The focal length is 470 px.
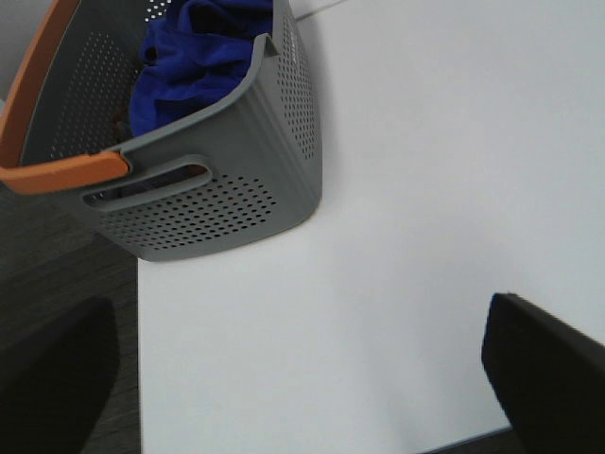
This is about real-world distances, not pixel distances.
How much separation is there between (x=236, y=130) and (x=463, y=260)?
22.5 cm

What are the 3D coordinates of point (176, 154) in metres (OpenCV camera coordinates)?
(-0.097, -0.040, 0.365)

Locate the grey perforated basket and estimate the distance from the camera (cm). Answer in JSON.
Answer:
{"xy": [236, 199], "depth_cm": 43.0}

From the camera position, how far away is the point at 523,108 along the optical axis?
0.47 metres

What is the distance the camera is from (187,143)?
0.36 m

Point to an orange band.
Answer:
[61,173]

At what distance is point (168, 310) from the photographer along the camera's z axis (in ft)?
1.63

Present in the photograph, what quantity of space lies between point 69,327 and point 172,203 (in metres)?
0.33

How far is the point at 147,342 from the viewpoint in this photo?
19.10 inches

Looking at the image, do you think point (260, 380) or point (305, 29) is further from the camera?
point (305, 29)

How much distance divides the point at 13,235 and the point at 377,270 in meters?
1.74

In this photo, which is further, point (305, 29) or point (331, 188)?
point (305, 29)

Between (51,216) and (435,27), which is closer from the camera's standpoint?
(435,27)

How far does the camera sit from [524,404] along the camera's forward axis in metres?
0.10

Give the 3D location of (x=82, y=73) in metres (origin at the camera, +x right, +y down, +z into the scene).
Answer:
(-0.257, -0.157, 0.556)

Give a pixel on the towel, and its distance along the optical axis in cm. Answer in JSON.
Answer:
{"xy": [194, 57], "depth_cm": 53.7}

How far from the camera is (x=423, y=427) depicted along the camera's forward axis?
356 millimetres

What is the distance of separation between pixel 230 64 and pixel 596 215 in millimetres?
400

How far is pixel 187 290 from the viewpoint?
0.50 m

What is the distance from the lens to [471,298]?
0.39m
